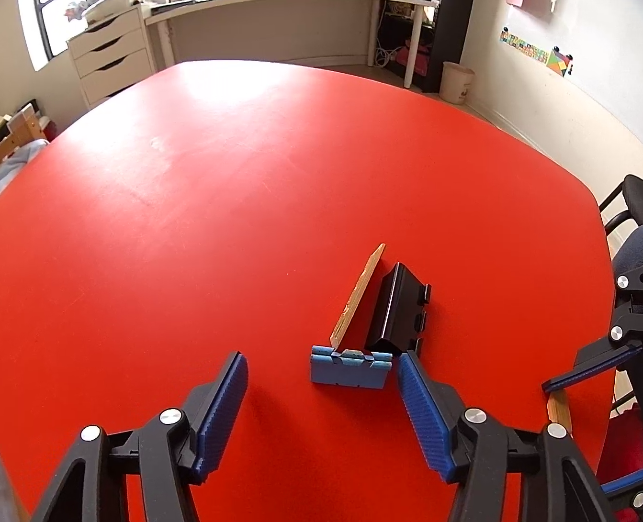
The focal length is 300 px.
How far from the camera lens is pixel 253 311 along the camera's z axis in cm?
14.0

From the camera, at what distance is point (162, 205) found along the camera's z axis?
0.614ft

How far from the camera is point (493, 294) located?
0.15 meters

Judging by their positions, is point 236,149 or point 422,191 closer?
point 422,191

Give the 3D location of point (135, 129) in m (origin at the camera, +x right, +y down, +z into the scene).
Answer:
(-0.217, -0.159, 0.271)

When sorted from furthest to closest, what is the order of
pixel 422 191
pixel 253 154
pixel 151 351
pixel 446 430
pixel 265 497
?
pixel 253 154
pixel 422 191
pixel 151 351
pixel 265 497
pixel 446 430

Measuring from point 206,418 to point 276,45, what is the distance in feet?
6.64

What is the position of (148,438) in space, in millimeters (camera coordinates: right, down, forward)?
(-46, 45, 57)

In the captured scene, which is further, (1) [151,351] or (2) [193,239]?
(2) [193,239]

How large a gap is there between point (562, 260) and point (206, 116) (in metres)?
0.35

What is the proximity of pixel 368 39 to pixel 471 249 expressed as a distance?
2.14 metres

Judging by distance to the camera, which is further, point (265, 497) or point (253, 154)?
point (253, 154)

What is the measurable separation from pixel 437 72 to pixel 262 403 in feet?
6.14

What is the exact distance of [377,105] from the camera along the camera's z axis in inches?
10.90

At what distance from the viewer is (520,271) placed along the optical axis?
0.512 ft

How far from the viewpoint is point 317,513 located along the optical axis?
0.09m

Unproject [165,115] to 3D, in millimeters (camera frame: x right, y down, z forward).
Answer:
(-184, -178, 285)

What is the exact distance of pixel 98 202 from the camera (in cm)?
19.6

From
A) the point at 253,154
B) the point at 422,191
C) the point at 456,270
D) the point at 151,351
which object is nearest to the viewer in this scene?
the point at 151,351

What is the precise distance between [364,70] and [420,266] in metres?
2.03

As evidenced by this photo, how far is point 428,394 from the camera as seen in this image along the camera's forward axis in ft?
0.26

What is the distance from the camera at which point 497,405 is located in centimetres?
11.0

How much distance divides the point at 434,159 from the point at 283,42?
6.096 feet
